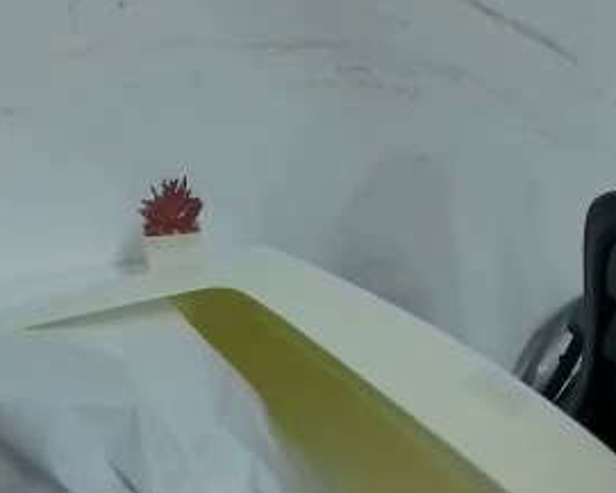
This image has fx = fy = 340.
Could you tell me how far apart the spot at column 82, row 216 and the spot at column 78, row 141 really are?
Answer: 0.073 m
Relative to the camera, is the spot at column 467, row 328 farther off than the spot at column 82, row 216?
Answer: Yes
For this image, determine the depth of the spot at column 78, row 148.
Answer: 0.280 m
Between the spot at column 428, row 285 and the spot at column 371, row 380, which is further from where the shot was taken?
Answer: The spot at column 428, row 285
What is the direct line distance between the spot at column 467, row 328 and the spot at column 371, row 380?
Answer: 0.609 m
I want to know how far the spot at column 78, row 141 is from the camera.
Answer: 0.278 m
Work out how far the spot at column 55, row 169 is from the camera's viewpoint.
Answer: 0.272 m
